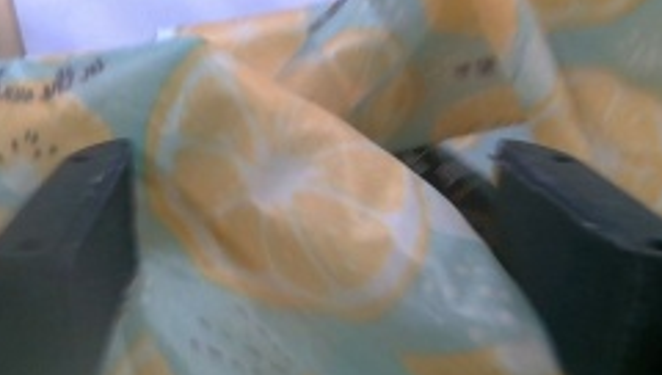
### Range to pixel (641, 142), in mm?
Roughly 179 mm.

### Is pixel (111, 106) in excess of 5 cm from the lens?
Yes.

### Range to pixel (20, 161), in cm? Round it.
Roughly 12 cm.

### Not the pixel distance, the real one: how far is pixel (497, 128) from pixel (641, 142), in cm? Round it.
Roughly 4 cm.

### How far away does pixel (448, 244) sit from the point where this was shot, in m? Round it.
Roughly 0.10 m.

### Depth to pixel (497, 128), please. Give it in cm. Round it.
Roughly 19 cm.

